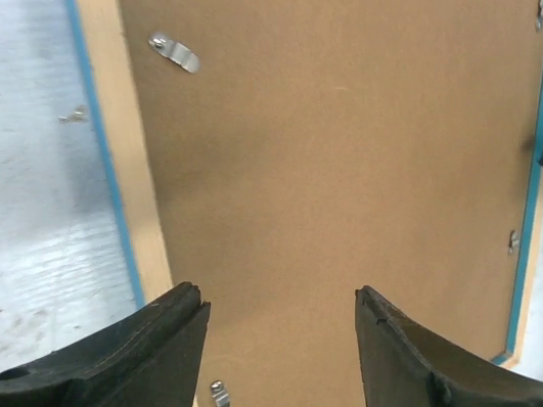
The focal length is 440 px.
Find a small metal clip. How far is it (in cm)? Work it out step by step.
Position in the image: (172, 49)
Opposite edges: (151, 36), (198, 66)
Span in pixels = sqrt((198 - 151)^2 + (66 - 36)^2) = 56 px
Physical span ≈ 2.2 cm
Depth = focal length * physical span / span in pixels = 440 * 2.2 / 56 = 17.3 cm
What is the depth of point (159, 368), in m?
0.10
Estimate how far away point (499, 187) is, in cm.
35.0
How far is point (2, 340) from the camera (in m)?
0.19
